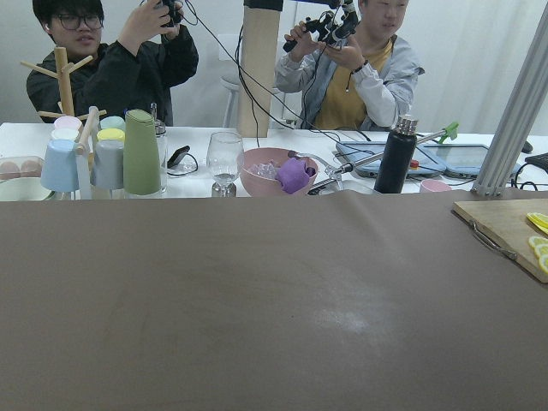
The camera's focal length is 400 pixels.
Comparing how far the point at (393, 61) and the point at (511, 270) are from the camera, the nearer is the point at (511, 270).
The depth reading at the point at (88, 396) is 388 mm.
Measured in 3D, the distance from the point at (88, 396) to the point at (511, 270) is 645 mm.
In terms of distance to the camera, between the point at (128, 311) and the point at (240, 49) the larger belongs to the point at (240, 49).
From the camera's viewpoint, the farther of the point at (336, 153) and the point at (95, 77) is the point at (336, 153).
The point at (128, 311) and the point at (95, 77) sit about 830 mm from each other.
